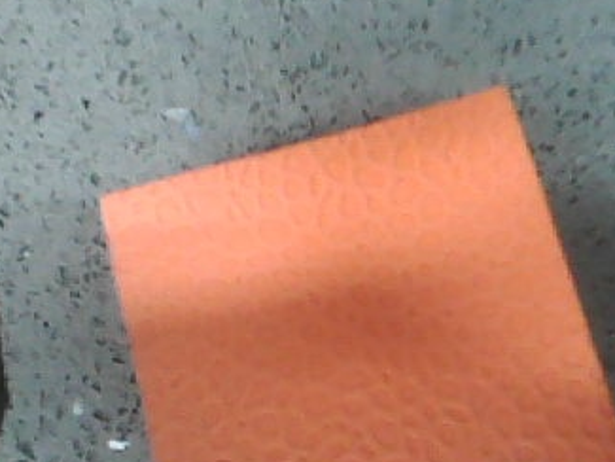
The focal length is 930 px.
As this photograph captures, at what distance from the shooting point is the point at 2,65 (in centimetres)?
20.2

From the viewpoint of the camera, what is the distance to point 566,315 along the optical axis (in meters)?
0.12

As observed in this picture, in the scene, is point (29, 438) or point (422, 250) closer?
point (422, 250)

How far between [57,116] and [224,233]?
3.39 inches

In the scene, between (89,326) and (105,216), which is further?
(89,326)

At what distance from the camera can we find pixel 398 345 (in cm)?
12.4

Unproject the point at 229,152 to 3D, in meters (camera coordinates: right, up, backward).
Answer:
(-0.016, 0.016, -0.195)

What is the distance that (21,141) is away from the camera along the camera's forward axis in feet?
0.65

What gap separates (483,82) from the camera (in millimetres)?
190

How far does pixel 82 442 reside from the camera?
0.623 ft

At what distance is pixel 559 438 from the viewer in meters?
0.12

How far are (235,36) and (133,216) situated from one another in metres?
0.08

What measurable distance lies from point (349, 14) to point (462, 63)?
0.03m

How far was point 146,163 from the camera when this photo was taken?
0.20m

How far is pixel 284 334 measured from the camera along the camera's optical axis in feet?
0.41

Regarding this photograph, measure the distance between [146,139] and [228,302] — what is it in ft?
0.26

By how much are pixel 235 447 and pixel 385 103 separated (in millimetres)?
90

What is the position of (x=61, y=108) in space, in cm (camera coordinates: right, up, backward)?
(-5.3, 2.6, -19.9)

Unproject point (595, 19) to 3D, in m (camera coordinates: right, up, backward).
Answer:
(0.060, 0.044, -0.189)

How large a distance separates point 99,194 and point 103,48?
32mm

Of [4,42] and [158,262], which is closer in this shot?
[158,262]
